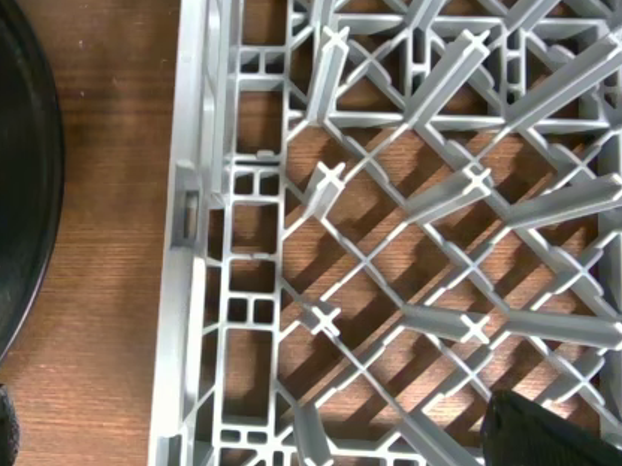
distance from camera to the spot at (546, 323)?

~22.9 centimeters.

How far away does the spot at (171, 321) sit from the point where this was shot?

~16.7 centimeters.

What's the z-distance of the spot at (486, 211) from the camera?

~28.3 centimeters.

Calculate the distance from the spot at (219, 402) to the spot at (546, 323).

~15.8 centimeters.

Please report the distance between the lens and the spot at (479, 133).

~28.4 centimeters.

how far away is the spot at (479, 133) from the spot at (168, 56)

~18.4 centimeters.

Distance of the spot at (428, 12) from the lens?

~26.7 centimeters.

